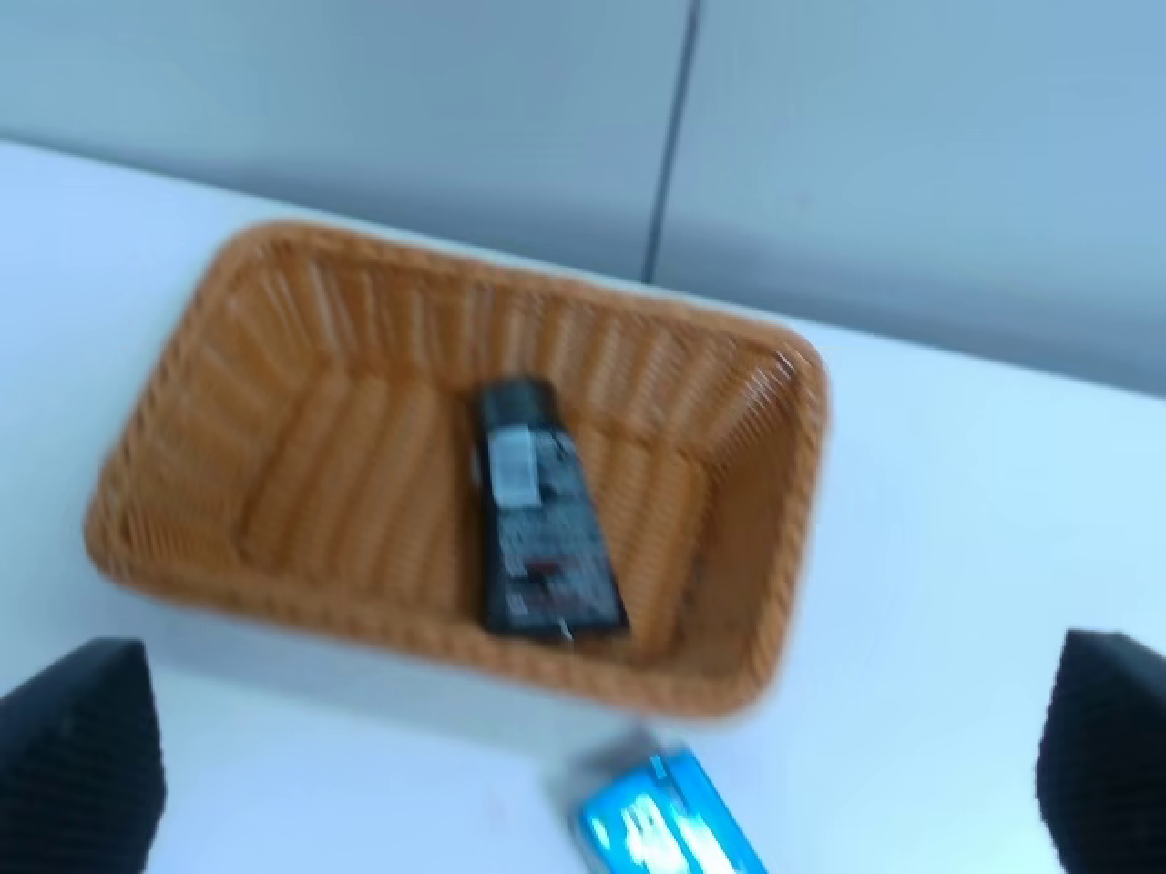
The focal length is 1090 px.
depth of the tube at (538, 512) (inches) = 20
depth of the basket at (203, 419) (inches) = 20
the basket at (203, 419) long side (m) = 0.30
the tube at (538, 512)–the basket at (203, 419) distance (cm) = 16
